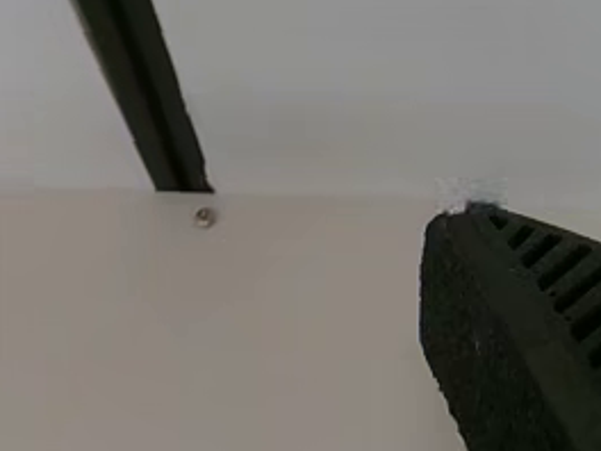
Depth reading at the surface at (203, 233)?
22.1 in.

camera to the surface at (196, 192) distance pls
22.7 in.

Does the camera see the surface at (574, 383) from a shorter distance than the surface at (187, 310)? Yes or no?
Yes.

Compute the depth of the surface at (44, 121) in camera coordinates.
20.7 in.

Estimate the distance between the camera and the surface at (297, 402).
19.8 in.

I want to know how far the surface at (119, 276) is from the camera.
21.8 in.

